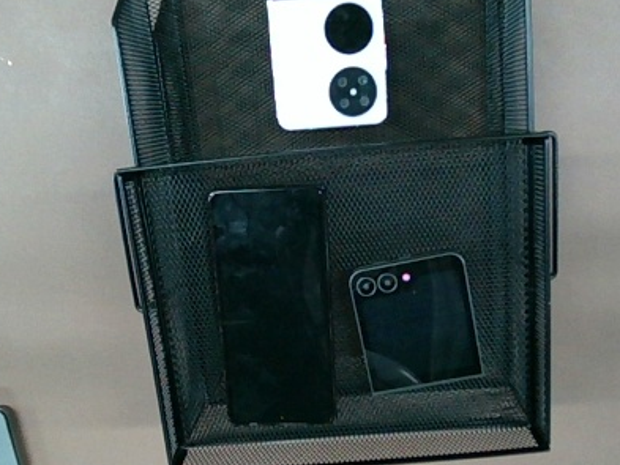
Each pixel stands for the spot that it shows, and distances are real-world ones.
The distance of the spot at pixel 235,375 from the spot at pixel 256,423 is about 1.5 inches.
The distance from the spot at pixel 67,380 to the spot at pixel 440,33 is 17.2 inches.
From the viewpoint of this photo, the spot at pixel 496,401 is 16.8 inches away.
The distance from the camera to the spot at pixel 235,375 is 15.6 inches.
In this image, the depth of the spot at pixel 256,423 is roughly 15.9 inches.
The range from the camera to the spot at pixel 67,380 is 21.7 inches.
The picture puts the spot at pixel 123,215 at a depth of 14.6 inches.
